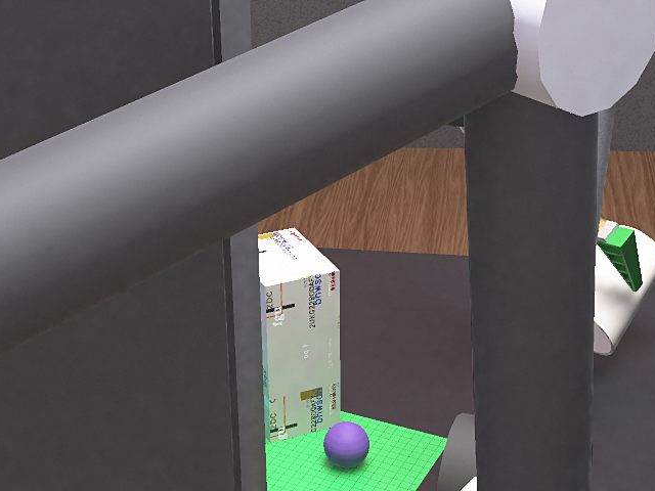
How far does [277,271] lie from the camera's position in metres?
1.08

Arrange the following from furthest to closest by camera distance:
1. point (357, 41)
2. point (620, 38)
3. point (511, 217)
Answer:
point (511, 217) → point (620, 38) → point (357, 41)

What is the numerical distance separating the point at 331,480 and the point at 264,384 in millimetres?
103

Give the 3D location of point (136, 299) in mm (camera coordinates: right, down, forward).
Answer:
(-92, 26, 608)

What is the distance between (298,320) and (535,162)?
1.820 feet

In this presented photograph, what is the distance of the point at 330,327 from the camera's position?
1107 millimetres

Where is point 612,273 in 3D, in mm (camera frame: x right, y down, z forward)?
(270, 27, 1205)

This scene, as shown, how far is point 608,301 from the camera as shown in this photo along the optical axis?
1194mm

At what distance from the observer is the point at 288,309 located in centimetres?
108.0

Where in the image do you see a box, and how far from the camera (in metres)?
(298, 336), 1.096 metres

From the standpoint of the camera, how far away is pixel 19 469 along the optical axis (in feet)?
2.13

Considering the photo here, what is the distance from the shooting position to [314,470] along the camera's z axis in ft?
3.59

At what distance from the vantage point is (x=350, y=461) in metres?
1.08

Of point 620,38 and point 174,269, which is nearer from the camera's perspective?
point 620,38

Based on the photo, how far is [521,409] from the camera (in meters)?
0.62

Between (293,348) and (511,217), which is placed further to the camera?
(293,348)

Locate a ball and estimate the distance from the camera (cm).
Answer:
[346,444], 107.4 cm

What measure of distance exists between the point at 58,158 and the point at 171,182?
0.126 feet

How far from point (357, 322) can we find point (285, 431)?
227mm
